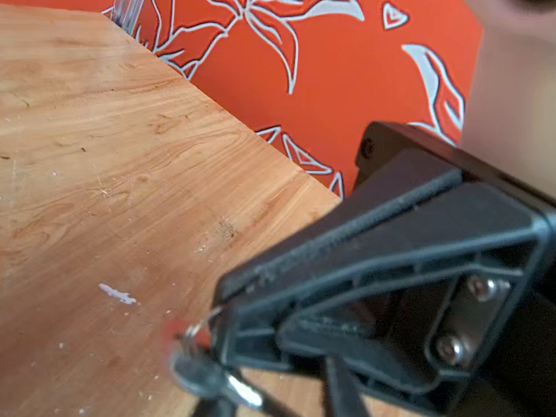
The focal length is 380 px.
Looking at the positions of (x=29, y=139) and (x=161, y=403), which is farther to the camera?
(x=29, y=139)

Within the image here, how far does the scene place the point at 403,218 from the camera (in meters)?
0.10

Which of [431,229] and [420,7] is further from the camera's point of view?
[420,7]

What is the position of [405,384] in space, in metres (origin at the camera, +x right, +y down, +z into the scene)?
(0.035, 0.044, 0.110)

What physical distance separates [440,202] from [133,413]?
219mm

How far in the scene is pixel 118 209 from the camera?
1.123 feet

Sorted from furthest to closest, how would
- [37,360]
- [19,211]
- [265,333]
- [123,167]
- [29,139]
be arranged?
[123,167] > [29,139] > [19,211] > [37,360] > [265,333]

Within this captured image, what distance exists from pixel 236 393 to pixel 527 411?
79 mm

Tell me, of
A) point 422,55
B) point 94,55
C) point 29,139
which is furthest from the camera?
point 422,55

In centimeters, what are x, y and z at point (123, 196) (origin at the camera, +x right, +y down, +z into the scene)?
(-14.6, -1.3, 35.6)

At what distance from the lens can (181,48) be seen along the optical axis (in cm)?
69.9

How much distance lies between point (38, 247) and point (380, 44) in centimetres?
52.5

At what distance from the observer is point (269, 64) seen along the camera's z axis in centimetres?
65.0

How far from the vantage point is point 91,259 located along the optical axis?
0.29m

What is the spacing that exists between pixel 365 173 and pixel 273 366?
0.08 meters

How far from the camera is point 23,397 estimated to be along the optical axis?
21.4 cm

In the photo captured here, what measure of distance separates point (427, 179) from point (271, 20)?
1.954 feet

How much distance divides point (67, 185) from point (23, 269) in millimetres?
92

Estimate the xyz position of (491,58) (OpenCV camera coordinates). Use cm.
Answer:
(6.6, -4.4, 11.2)

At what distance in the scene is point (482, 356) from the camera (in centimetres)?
11.1

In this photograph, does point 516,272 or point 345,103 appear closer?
point 516,272

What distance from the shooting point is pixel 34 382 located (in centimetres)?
22.2

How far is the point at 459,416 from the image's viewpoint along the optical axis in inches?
4.72
